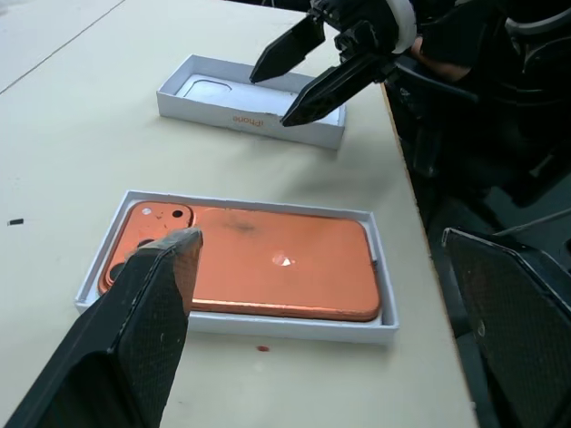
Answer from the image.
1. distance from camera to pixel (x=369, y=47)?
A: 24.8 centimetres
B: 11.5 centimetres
A
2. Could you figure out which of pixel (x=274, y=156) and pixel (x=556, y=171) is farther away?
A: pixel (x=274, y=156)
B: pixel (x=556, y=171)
B
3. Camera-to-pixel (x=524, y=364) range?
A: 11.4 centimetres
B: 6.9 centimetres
B
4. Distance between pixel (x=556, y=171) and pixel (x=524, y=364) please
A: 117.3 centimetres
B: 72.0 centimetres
A
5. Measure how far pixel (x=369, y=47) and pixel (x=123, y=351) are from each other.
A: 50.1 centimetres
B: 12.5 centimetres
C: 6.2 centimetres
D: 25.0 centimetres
D
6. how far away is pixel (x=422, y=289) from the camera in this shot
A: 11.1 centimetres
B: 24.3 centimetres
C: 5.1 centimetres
B
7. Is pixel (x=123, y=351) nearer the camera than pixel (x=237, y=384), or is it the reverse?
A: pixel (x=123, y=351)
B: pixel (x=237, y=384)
A
